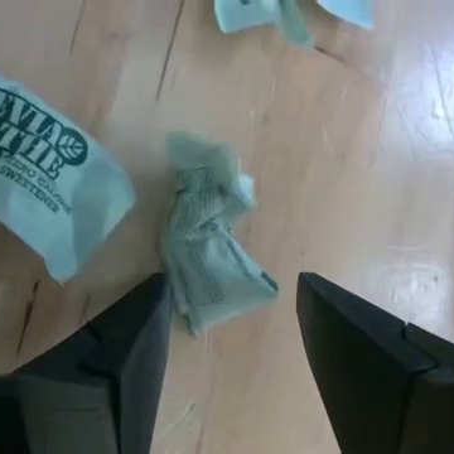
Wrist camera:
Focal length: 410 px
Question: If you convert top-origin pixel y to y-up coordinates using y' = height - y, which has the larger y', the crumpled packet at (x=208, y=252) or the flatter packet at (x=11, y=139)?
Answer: the flatter packet

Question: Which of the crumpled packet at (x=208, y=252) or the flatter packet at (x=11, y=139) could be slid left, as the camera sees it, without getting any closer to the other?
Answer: the flatter packet

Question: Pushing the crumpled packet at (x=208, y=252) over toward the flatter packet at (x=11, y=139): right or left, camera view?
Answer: left

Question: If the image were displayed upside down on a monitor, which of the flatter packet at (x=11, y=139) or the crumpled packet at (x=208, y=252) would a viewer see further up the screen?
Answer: the crumpled packet

